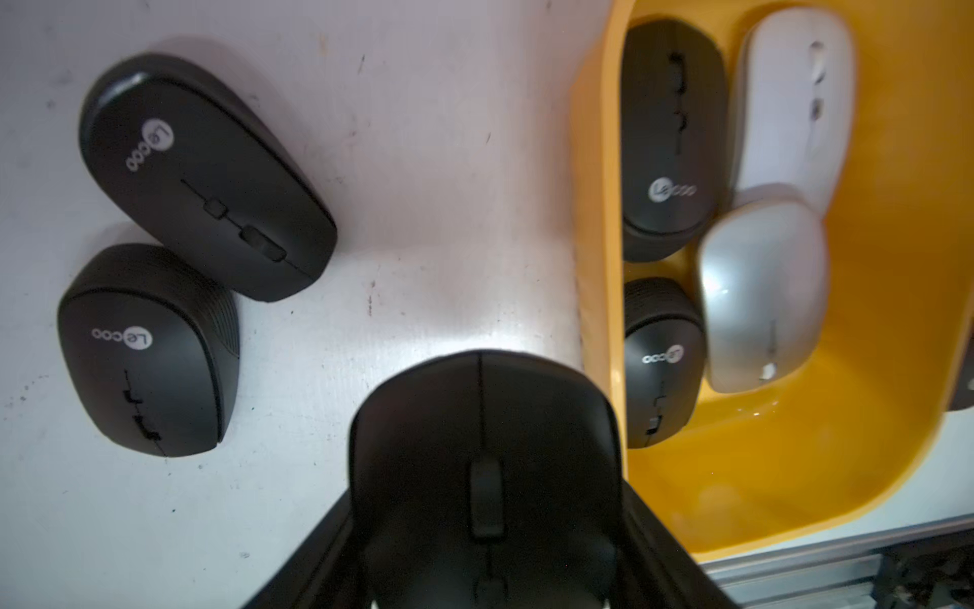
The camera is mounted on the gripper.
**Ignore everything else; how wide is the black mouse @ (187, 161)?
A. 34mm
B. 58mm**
B. 58mm

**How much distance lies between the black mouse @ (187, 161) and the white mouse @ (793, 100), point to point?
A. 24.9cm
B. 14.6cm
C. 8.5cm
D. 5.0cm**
A. 24.9cm

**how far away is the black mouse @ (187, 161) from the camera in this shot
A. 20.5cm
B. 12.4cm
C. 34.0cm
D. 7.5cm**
B. 12.4cm

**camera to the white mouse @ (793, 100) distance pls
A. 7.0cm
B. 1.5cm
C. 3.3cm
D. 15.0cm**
D. 15.0cm

